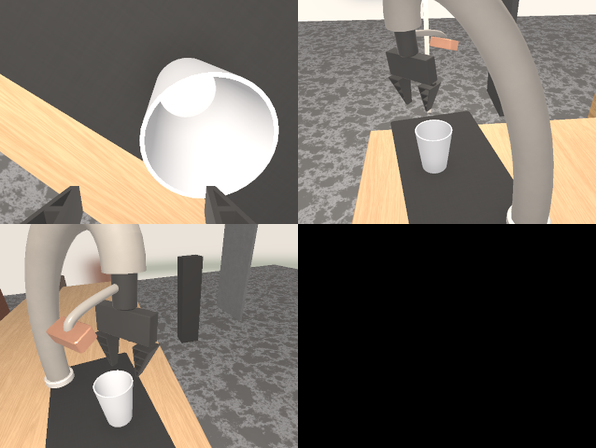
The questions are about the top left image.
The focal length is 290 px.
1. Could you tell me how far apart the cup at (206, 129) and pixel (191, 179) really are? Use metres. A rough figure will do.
Close to 0.07 metres.
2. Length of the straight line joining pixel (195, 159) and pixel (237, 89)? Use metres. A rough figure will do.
About 0.07 metres apart.
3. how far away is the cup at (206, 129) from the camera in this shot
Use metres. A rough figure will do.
Depth: 0.28 metres.
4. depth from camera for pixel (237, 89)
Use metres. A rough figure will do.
Looks like 0.23 metres.
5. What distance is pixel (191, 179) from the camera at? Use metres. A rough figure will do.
It's roughly 0.22 metres from the lens.
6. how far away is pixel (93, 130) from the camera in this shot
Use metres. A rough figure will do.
It's 0.31 metres away.
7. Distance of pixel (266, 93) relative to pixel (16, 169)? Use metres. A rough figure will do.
It's about 1.06 metres.
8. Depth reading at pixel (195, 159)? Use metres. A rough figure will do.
About 0.24 metres from the camera.
